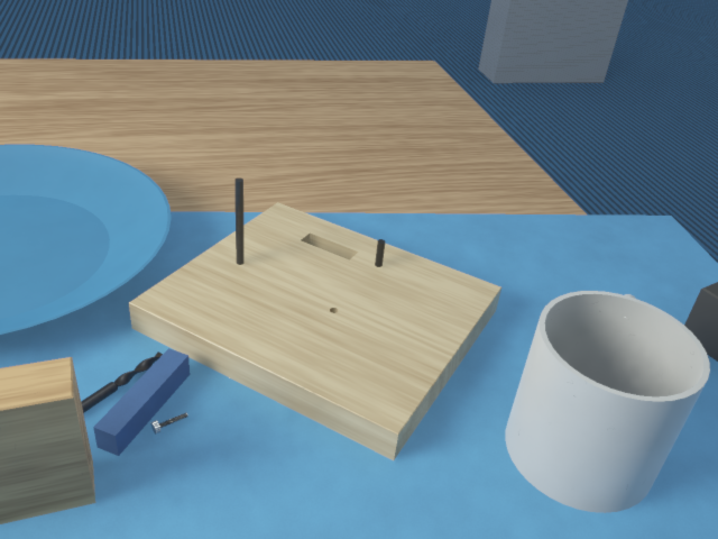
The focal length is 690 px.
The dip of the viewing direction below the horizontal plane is 35°.
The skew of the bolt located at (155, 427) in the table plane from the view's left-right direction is 36°.
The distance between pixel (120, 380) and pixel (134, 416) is 4 centimetres.
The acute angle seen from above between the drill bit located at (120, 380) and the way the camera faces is 31°.
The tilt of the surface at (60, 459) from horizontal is 90°.
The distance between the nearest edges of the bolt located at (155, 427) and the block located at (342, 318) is 4 centimetres.
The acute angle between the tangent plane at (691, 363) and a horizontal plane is 90°.
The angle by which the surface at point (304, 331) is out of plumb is 90°.
